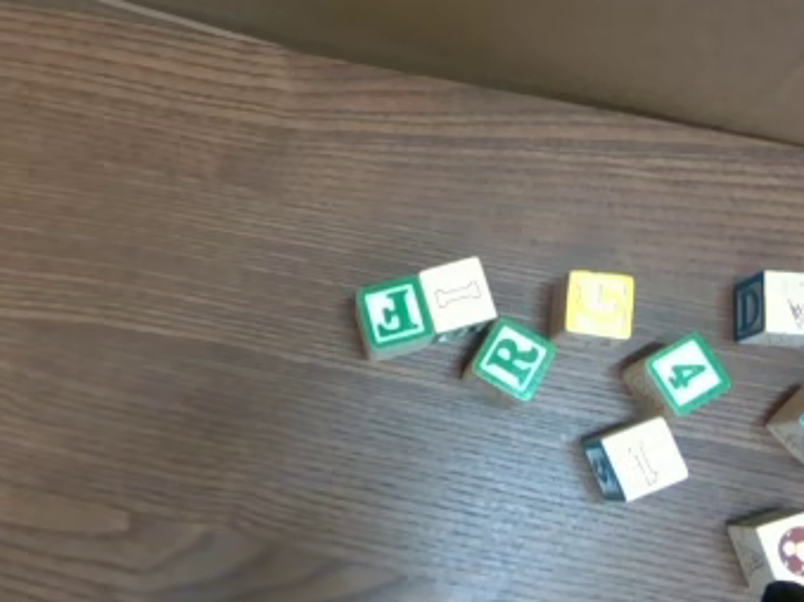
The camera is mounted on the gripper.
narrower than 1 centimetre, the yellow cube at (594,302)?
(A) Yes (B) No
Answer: B
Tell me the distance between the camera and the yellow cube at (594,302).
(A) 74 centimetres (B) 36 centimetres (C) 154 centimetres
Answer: B
